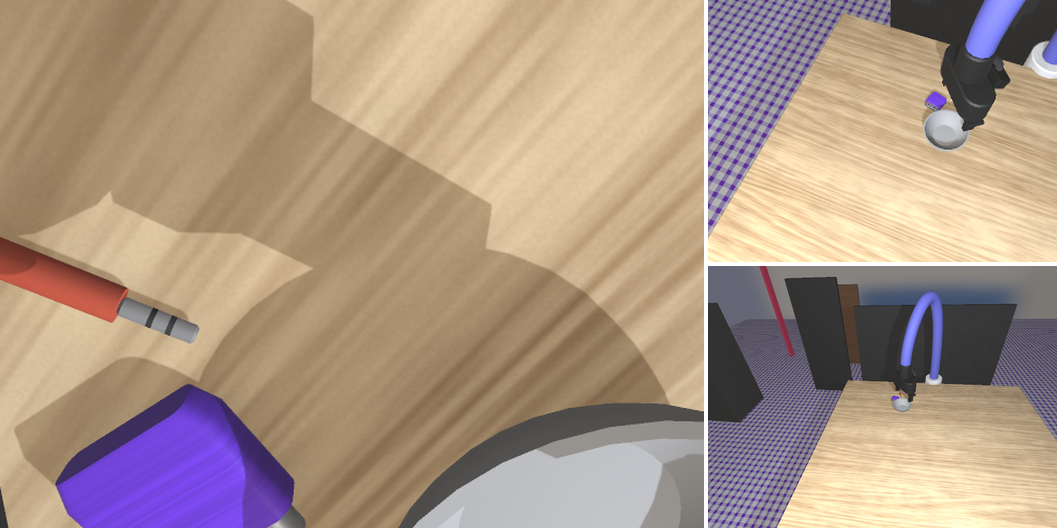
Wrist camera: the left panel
Input: Estimate how far from the lens point column 186, row 146 is. Use cm. No need to be exact.
Output: 10 cm
Input: What's the as-the-crow-flies distance from the plug at column 179, row 474 to point column 186, row 146? Use cm. No need to be exact.
Output: 6 cm
Input: What's the as-the-crow-flies distance from point column 130, row 470 to point column 226, row 119? Use cm. No need to be exact.
Output: 6 cm
